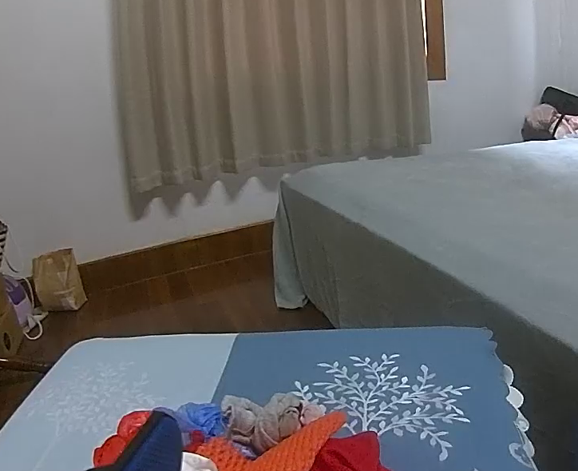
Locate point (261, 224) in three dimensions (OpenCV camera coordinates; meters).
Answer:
(-0.138, -0.056, 2.437)

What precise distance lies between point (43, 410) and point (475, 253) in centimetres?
83.7

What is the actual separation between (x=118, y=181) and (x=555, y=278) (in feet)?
6.327

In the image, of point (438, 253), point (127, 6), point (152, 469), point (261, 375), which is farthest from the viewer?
point (127, 6)

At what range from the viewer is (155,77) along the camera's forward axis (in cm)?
208.4

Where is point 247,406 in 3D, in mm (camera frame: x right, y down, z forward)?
(-40, 149, 413)

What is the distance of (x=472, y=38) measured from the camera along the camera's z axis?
260.2 cm

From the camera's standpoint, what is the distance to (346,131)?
240.9 cm

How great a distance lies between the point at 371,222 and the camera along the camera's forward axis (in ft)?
4.293

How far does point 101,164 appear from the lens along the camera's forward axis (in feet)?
7.035

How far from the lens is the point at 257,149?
2329 millimetres

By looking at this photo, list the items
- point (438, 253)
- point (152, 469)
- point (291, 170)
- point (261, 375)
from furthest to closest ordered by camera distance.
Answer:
point (291, 170) → point (438, 253) → point (261, 375) → point (152, 469)

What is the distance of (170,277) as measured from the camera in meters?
2.353

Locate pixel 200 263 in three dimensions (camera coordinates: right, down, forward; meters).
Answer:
(-0.436, 0.132, 2.379)

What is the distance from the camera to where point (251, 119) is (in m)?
2.263

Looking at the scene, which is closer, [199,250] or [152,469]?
[152,469]

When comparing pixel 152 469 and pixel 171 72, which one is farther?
pixel 171 72

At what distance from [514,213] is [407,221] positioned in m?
0.287

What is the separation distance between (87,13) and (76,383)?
192.3cm

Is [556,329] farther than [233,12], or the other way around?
[233,12]

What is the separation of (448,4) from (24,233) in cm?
254.0

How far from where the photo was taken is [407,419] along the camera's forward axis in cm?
44.9

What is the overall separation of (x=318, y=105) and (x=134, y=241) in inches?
43.19
